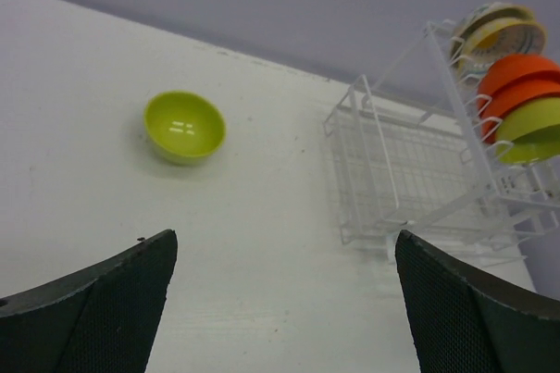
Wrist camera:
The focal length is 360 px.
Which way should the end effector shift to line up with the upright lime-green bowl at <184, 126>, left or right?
left
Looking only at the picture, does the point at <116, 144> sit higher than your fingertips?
yes
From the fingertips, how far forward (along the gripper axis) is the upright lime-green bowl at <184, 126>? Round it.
35 cm
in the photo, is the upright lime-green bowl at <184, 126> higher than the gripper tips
yes
